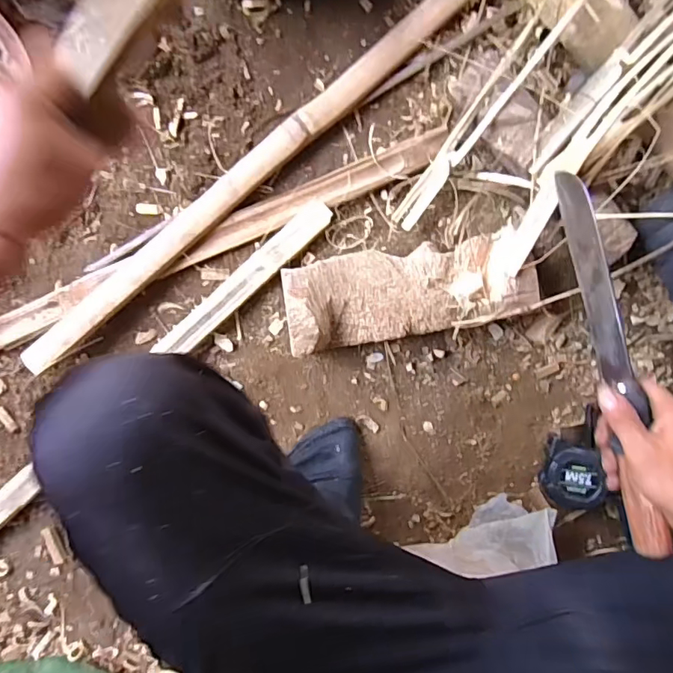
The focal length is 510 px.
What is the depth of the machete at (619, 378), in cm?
45.0
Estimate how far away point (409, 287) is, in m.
0.572
